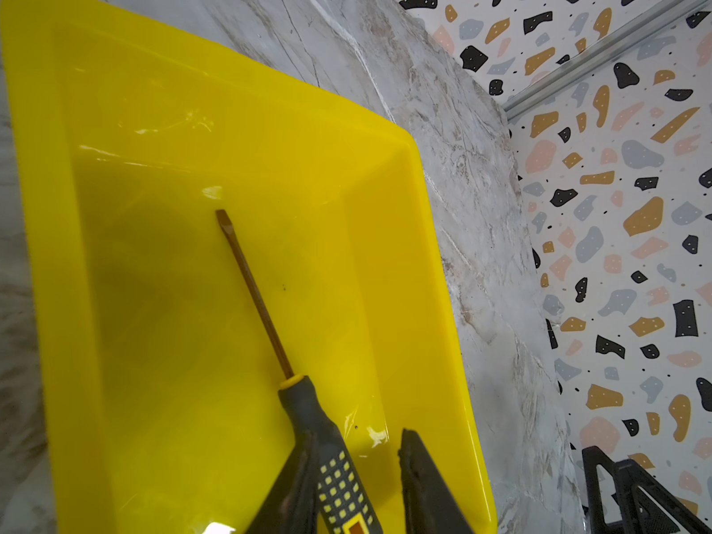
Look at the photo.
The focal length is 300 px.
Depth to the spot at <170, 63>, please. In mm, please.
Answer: About 108 mm.
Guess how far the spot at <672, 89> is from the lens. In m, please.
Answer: That's 0.464 m.
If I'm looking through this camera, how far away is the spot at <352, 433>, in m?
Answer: 0.201 m or so.
